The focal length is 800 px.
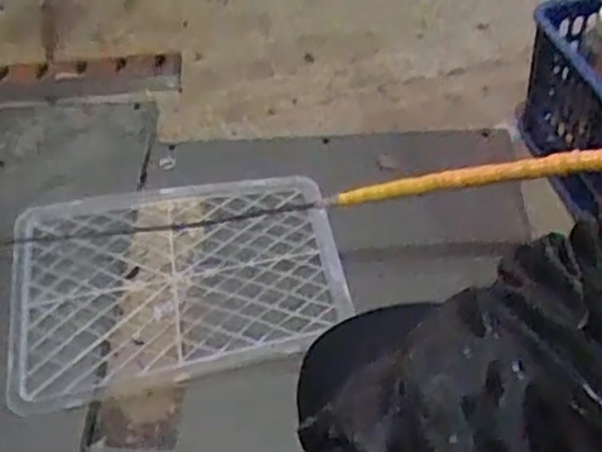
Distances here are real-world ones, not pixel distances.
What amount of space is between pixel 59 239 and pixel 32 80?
432mm

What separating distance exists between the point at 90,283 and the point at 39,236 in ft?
0.302

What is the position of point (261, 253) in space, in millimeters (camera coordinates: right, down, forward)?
(-50, 35, 1021)

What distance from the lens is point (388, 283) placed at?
1.017 metres

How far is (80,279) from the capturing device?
3.334 ft

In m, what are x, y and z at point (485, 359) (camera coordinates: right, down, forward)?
(0.073, 0.053, 0.319)

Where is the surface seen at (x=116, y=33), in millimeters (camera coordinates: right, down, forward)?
(-326, -341, 1404)

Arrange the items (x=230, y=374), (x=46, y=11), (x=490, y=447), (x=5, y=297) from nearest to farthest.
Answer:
(x=490, y=447) → (x=230, y=374) → (x=5, y=297) → (x=46, y=11)

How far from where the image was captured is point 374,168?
1.151m

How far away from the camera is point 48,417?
900 millimetres

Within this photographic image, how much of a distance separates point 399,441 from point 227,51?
1133mm

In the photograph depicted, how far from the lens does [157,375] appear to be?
918 mm

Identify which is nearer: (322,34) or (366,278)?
(366,278)

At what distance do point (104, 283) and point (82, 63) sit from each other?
0.507m

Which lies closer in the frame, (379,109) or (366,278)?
(366,278)

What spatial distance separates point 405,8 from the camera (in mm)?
1421

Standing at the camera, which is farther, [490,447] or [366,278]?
[366,278]

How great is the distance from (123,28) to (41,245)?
1.758ft

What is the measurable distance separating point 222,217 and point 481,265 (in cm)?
34.2

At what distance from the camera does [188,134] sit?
1.218 m

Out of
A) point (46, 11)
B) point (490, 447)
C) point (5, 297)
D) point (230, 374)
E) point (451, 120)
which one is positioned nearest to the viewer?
point (490, 447)

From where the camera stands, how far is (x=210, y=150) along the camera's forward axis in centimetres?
117.8

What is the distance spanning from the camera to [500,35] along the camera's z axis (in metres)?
1.357
